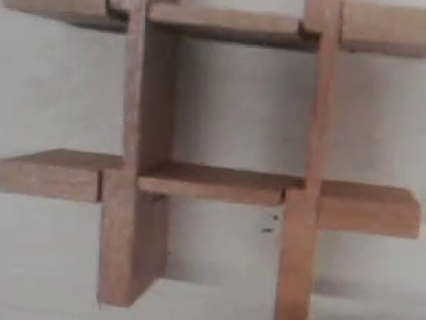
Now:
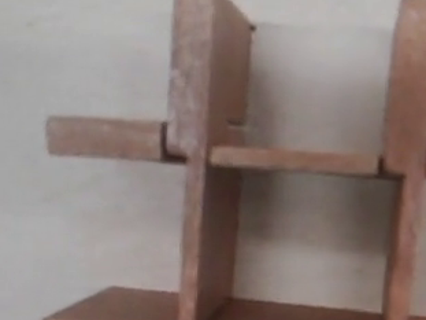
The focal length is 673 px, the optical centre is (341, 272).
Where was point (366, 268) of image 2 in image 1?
[291, 138]
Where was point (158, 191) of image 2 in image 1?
[102, 60]
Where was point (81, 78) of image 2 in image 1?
out of view
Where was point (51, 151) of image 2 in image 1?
[5, 5]
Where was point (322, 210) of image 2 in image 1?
[252, 82]
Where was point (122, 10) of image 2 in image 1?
out of view
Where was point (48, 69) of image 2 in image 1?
out of view
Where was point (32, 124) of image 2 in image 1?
out of view
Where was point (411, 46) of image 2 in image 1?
out of view
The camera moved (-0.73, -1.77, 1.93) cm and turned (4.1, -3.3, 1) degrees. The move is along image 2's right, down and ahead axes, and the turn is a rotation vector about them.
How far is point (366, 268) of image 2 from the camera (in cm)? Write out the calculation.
In image 1: (291, 138)
Lens distortion: small
Corrected for the turn = (291, 138) rotated by (-4.1, 3.3, -1) degrees = (328, 188)
Shift in y = 188 − 268 = -80 px
Pixels from centre = 188 − 272 = -84 px
Depth = (focal length × move down − pixels from centre × move ahead) / shift = (673 × (-1.77) − (-84) × 1.93) / (-80) = (-1191.21 − (-162.12)) / (-80) = -1029.09 / (-80) = 12.9 cm
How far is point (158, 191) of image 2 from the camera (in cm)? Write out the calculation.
In image 1: (102, 60)
Lens distortion: small
Corrected for the turn = (102, 60) rotated by (-4.1, 3.3, -1) degrees = (146, 119)
Shift in y = 119 − 191 = -72 px
Pixels from centre = 119 − 272 = -153 px
Depth = (focal length × move down − pixels from centre × move ahead) / shift = (673 × (-1.77) − (-153) × 1.93) / (-72) = (-1191.21 − (-295.29)) / (-72) = -895.92 / (-72) = 12.4 cm
